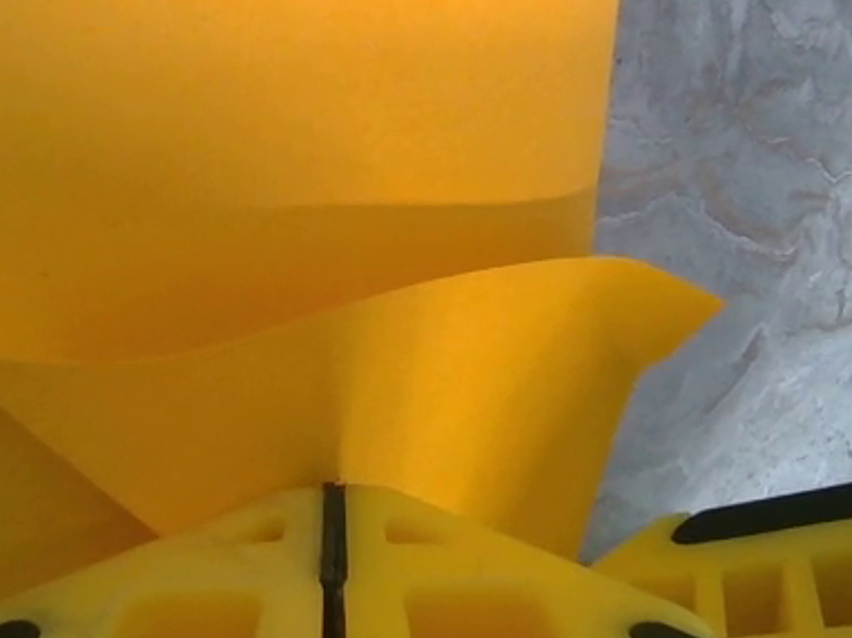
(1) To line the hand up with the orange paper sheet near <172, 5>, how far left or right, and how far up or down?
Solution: Move the gripper 1.4 cm to the left and 5.5 cm up.
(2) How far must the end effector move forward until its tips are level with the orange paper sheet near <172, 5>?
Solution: 0.7 cm.
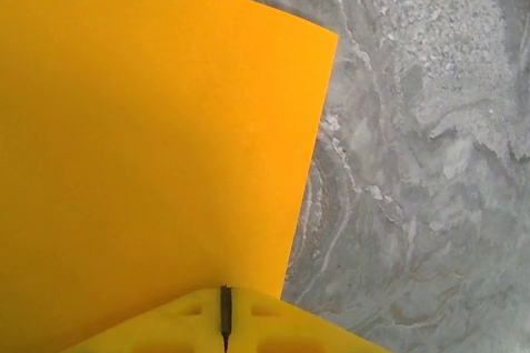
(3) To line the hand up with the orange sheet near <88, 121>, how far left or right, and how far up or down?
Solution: Move the gripper 2.1 cm to the left and 4.7 cm up.
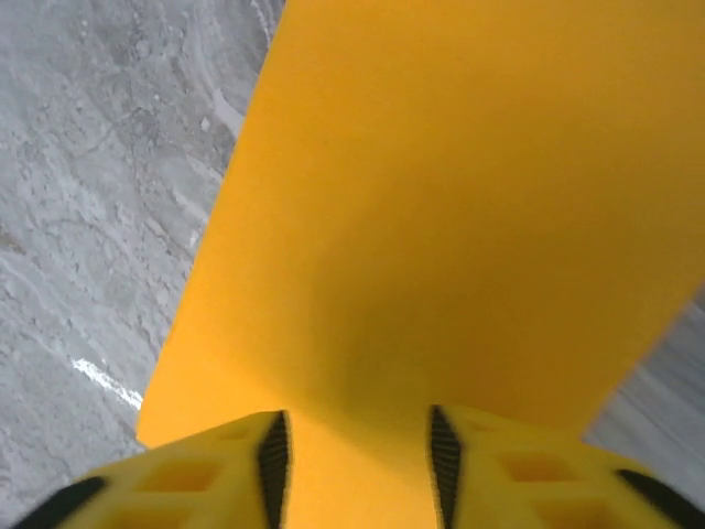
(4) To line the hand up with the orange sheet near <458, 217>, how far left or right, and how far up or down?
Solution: Move the gripper 2.1 cm to the right and 4.2 cm up.
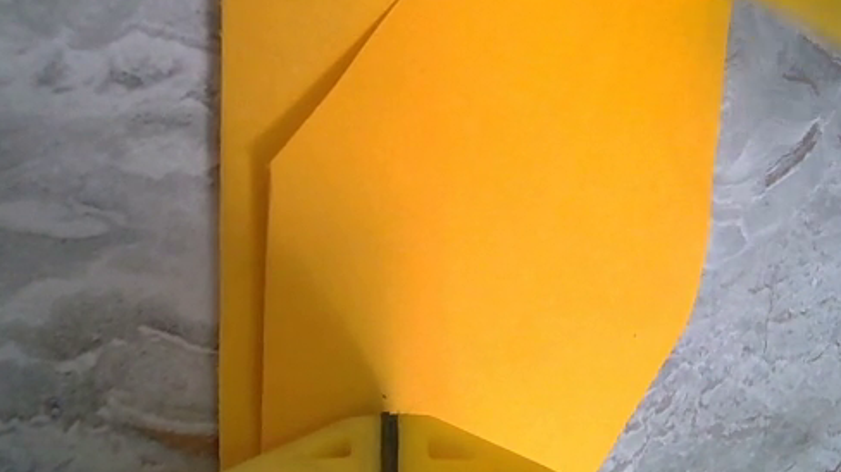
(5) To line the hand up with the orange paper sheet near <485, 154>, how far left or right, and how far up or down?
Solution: Move the gripper 1.3 cm to the right and 3.8 cm up.
